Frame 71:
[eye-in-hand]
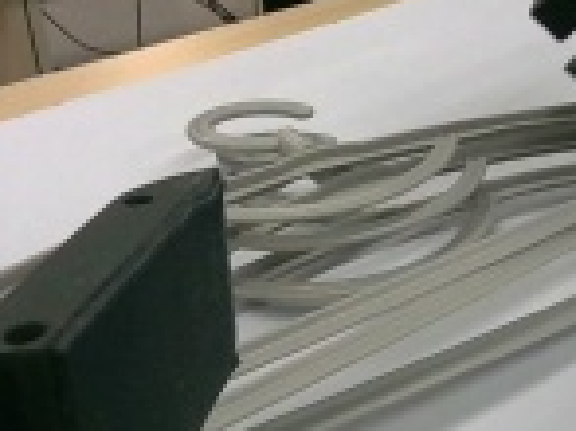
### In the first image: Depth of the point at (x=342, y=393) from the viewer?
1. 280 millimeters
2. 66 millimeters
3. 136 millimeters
1

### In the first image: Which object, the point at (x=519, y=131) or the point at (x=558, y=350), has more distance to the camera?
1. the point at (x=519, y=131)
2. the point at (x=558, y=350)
1

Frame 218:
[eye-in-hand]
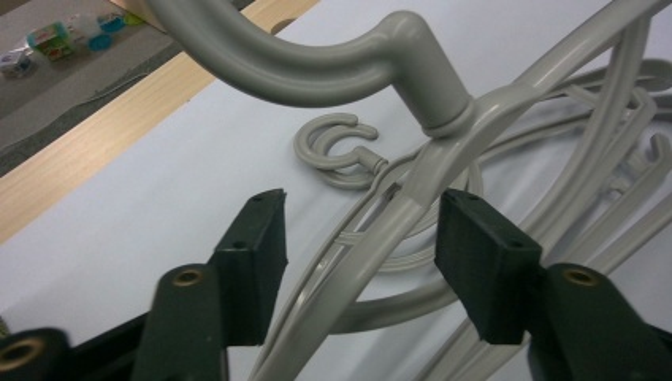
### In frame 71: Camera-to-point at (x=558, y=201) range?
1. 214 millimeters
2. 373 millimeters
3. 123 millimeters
2

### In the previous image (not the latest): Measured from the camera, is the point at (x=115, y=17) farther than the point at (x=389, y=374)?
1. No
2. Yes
2

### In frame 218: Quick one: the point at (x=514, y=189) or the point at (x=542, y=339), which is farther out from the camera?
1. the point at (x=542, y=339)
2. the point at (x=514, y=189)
2

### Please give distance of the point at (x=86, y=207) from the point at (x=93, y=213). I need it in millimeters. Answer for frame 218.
11 millimeters

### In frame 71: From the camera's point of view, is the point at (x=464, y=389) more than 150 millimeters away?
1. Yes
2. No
1

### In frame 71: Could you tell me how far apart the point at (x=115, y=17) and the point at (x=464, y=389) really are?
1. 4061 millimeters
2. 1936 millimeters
2

